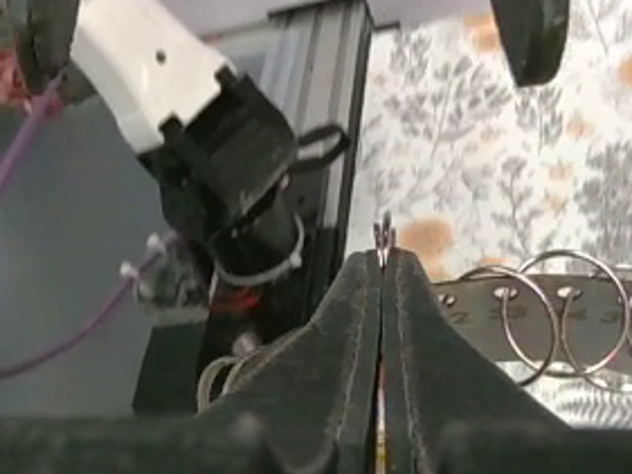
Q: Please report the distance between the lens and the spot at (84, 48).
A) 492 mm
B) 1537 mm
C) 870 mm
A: A
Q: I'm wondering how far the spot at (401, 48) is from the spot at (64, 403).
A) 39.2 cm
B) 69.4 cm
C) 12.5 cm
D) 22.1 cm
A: A
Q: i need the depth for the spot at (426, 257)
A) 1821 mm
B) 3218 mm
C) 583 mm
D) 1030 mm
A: C
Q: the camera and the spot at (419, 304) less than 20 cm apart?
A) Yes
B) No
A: A
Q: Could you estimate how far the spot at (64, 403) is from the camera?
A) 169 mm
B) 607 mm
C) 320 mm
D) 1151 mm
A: B
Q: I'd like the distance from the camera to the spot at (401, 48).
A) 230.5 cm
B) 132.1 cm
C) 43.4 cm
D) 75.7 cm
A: D
